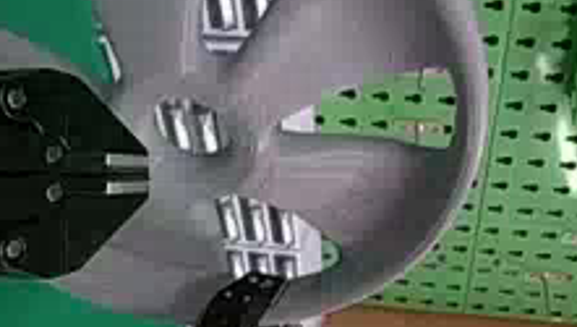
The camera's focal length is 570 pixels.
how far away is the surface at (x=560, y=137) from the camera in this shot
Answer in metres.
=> 0.803 metres
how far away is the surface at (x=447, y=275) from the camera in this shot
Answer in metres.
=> 1.023 metres
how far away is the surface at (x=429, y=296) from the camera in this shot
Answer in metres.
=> 1.065 metres
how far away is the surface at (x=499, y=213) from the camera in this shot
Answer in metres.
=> 0.910 metres
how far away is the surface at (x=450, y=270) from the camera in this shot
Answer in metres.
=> 1.013 metres
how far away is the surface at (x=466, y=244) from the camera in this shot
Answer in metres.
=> 0.968 metres
